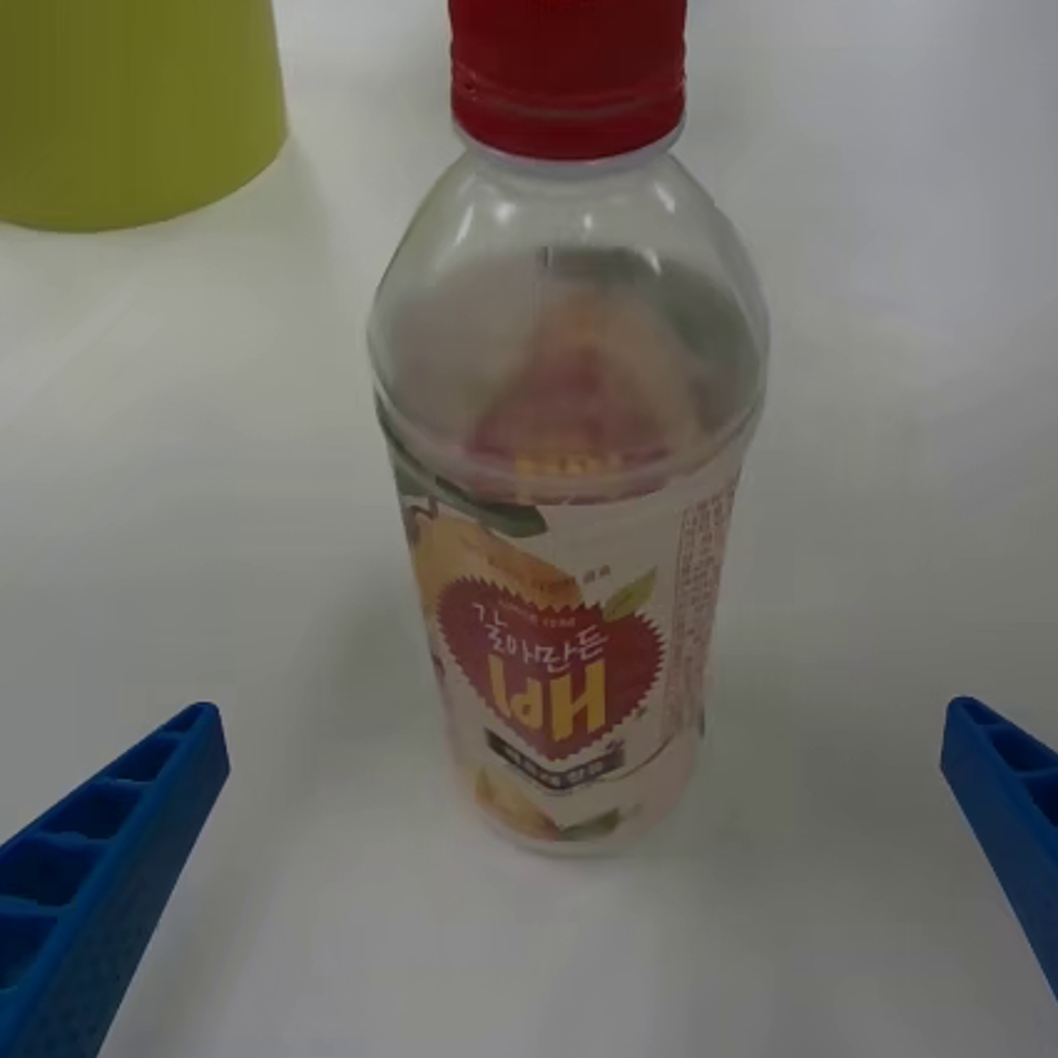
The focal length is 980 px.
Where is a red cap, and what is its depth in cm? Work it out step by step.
Location: (551, 28)
Edges: (454, 28), (683, 28)
Apparent size = 683 - 454 = 229 px
Actual size ~ 2.8 cm
Distance from the camera = focal length * actual size / apparent size = 980 * 2.8 / 229 = 12.0 cm
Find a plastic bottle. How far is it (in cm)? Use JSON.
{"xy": [571, 377], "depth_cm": 14.0}
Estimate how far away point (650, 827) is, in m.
0.252
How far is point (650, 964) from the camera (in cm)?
23.2
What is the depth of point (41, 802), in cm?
25.8
